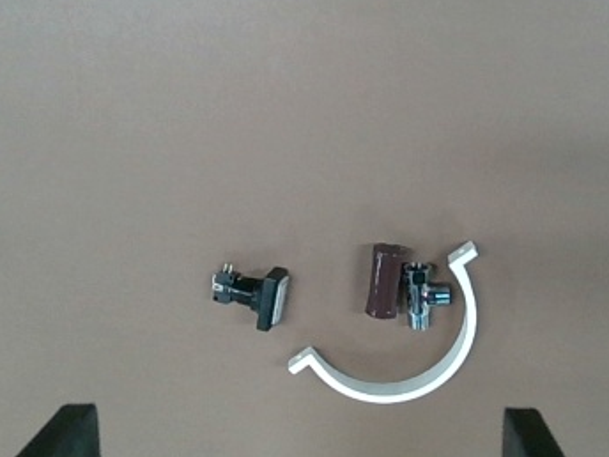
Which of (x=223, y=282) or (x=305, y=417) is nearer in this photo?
(x=223, y=282)

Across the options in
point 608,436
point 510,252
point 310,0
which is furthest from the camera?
point 608,436

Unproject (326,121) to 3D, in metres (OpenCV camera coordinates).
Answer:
(0.019, -0.092, 0.584)

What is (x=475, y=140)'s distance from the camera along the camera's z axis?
1.895 feet

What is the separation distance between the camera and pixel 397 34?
0.561 meters

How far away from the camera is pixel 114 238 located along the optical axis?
62.7cm

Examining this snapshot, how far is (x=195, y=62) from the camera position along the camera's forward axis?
1.905ft

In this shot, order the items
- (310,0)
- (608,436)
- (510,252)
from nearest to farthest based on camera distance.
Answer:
(310,0) < (510,252) < (608,436)

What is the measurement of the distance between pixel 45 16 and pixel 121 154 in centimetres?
13.1

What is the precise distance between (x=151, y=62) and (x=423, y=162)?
248mm

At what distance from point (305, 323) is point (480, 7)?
315 millimetres

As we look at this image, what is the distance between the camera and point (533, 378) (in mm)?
629

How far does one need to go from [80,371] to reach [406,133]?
375 millimetres

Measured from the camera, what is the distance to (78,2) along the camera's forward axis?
1.889ft

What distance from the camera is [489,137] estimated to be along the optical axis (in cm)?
57.6

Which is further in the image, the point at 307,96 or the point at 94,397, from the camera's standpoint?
the point at 94,397

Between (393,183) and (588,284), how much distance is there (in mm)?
197

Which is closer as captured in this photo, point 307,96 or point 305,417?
point 307,96

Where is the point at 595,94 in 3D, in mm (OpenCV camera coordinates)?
(246, -113, 559)

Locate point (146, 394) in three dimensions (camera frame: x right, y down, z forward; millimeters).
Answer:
(-148, 155, 665)

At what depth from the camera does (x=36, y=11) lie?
1.905 feet

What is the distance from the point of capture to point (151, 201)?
2.020 feet

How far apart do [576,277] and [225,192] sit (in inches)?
12.60
